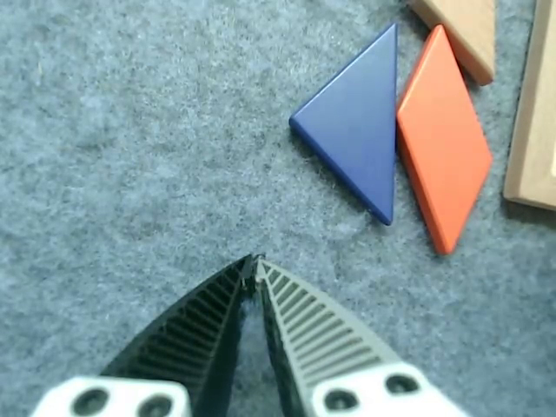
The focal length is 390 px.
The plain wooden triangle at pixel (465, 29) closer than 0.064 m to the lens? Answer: no
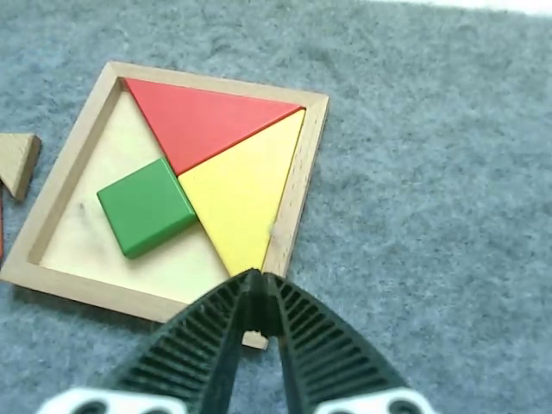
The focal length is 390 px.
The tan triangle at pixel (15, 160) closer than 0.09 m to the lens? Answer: no
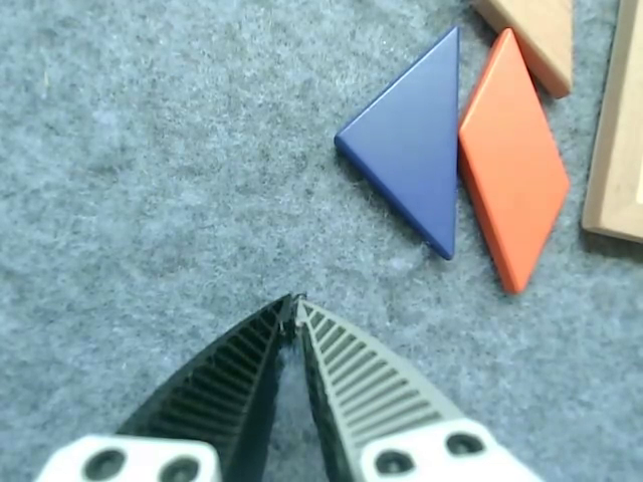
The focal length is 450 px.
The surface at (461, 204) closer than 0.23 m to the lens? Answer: yes
